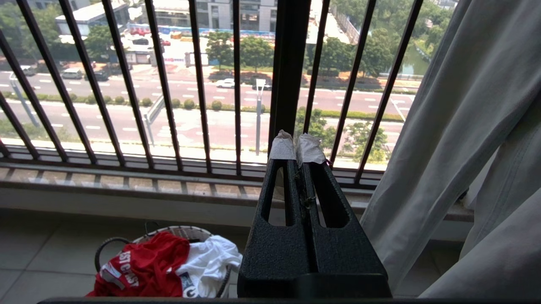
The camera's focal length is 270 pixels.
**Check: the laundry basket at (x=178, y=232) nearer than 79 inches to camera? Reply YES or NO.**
YES

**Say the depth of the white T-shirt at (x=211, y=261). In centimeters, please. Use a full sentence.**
Seen from the camera, the white T-shirt at (x=211, y=261) lies at a depth of 81.7 centimeters.

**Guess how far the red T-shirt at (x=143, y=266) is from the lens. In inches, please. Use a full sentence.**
From where the picture was taken, the red T-shirt at (x=143, y=266) is about 28.8 inches away.

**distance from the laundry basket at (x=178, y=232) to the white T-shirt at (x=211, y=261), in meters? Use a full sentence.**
The direct distance between the laundry basket at (x=178, y=232) and the white T-shirt at (x=211, y=261) works out to 0.185 meters.

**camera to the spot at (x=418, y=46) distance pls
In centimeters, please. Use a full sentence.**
Along the camera's viewing axis, the spot at (x=418, y=46) is 81.8 centimeters out.

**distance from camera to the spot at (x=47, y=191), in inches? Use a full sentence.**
The z-distance from the camera to the spot at (x=47, y=191) is 46.2 inches.

